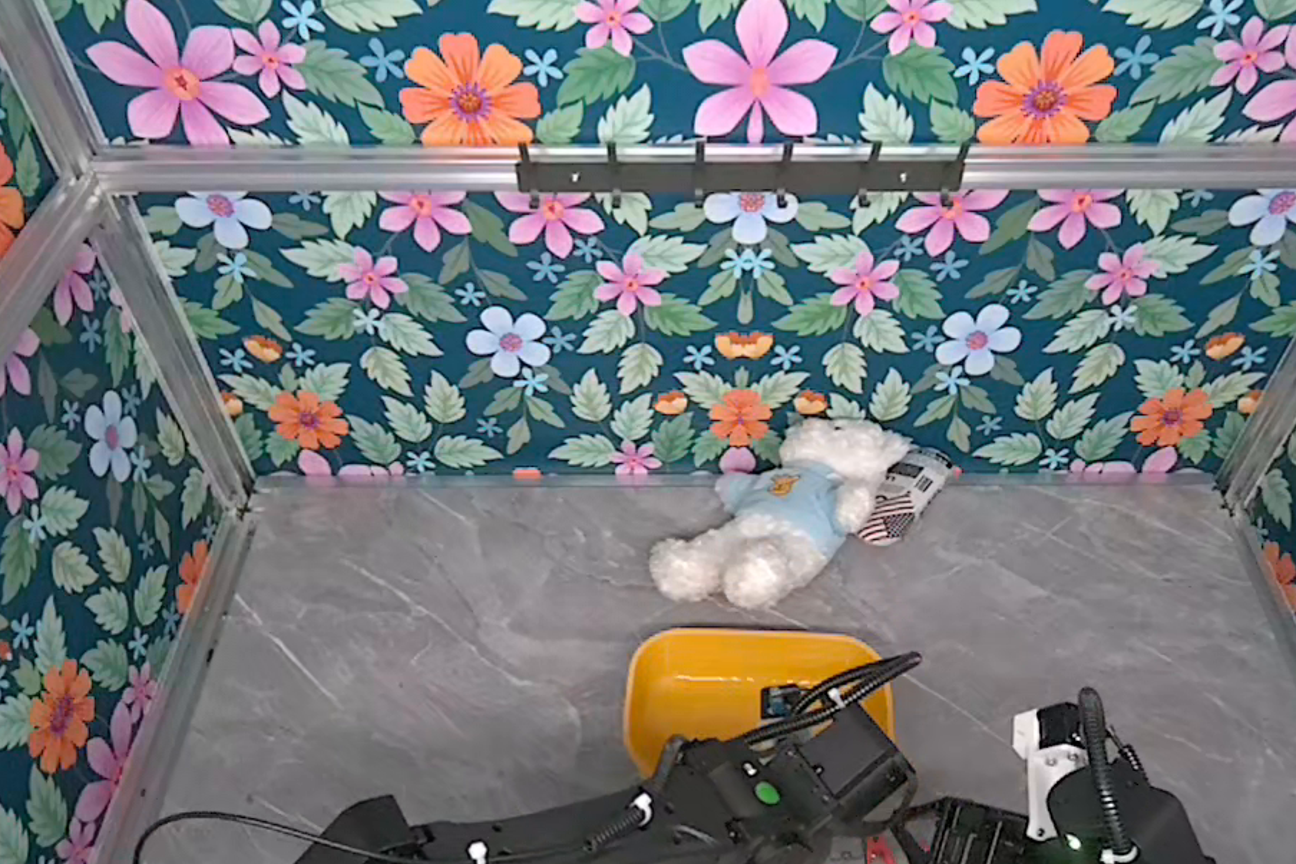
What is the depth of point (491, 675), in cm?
105.3
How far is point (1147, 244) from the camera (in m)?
1.036
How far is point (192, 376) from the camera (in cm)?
112.1
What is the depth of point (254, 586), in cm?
114.4
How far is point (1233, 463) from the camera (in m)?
1.228
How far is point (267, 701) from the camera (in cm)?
105.0
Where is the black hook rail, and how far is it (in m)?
(610, 174), 0.937 m
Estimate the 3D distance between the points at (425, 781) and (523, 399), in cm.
44.0
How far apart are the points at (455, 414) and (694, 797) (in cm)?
72.0
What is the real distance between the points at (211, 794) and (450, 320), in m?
0.526
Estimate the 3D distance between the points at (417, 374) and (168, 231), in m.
0.270
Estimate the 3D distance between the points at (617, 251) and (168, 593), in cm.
60.4
